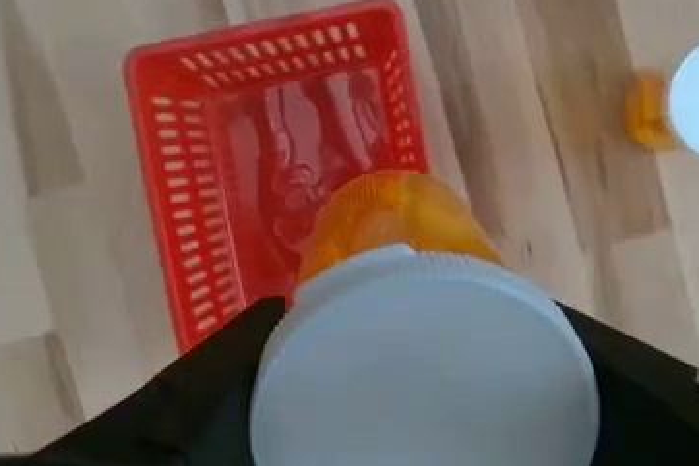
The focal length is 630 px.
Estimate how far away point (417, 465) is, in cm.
8.1
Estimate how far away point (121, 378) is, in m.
0.323
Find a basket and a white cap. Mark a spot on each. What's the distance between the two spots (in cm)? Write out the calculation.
Basket: at (275, 107), depth ≈ 30.1 cm
White cap: at (426, 407), depth ≈ 7.9 cm
Offset in the image plane ≈ 8.9 cm
Depth offset = 30.1 - 7.9 = 22.2 cm
Total distance = √(offset in the image plane² + depth offset²) = √(8.9² + 22.2²) = 23.9 cm
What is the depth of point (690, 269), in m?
0.291
